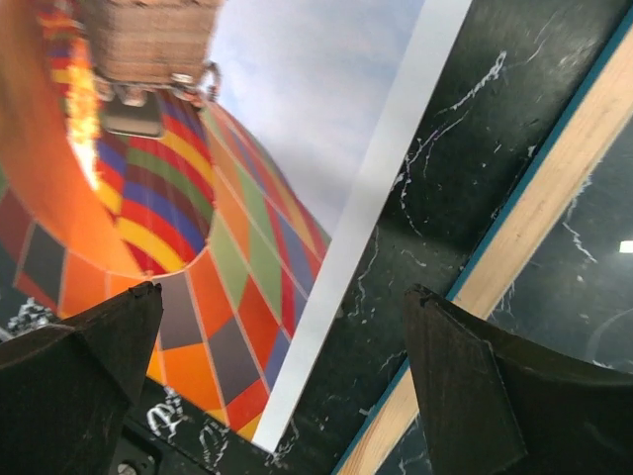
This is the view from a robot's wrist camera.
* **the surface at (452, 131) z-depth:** 7.2 in
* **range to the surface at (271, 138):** 8.3 in
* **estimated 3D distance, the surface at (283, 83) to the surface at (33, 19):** 6.4 in
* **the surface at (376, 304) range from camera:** 8.8 in
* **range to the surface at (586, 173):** 6.4 in
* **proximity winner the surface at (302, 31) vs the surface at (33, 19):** The surface at (302, 31)
